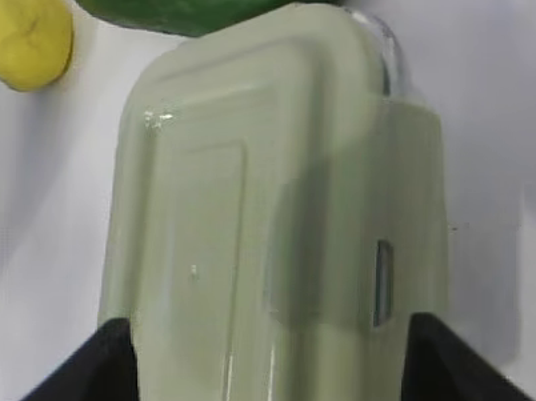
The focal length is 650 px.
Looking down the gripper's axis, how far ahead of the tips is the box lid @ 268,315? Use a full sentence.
Measured along the approach axis, the fingertips are short of the box lid @ 268,315 by 0.028 metres.

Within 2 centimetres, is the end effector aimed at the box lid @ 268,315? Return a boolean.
True

